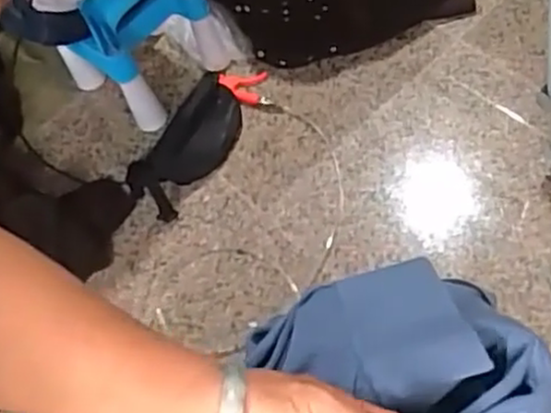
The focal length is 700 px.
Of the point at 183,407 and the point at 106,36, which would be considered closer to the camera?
the point at 183,407

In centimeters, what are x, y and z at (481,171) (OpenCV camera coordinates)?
(41.3, -7.0, 137.5)

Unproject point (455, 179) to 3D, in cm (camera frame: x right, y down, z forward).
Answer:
(35.9, -5.4, 137.3)

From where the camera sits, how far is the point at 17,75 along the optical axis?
5.559 ft

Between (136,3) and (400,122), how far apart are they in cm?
57.7

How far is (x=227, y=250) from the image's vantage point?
1.40 meters

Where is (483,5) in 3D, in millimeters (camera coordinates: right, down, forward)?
(492, -476, 1583)

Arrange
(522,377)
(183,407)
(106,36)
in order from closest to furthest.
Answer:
(183,407) < (522,377) < (106,36)

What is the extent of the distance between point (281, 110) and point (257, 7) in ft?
0.80

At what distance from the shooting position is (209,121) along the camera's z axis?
150.4 centimetres

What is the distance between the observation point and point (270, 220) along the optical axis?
55.38 inches

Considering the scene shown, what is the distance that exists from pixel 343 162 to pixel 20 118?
0.69 m

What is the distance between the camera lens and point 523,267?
1.25 metres

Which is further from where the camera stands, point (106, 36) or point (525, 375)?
point (106, 36)

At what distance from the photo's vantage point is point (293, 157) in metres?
1.47

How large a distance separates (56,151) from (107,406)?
1269 millimetres

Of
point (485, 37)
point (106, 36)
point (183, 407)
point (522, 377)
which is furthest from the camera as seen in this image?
point (485, 37)

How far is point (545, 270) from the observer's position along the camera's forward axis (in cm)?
124.1

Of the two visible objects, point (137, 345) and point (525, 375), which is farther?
point (525, 375)

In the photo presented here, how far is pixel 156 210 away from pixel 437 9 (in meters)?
0.77

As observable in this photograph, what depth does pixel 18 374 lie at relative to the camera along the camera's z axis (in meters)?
0.39

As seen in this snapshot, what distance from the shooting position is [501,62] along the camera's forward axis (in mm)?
1488

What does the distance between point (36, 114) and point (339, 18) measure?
2.273ft
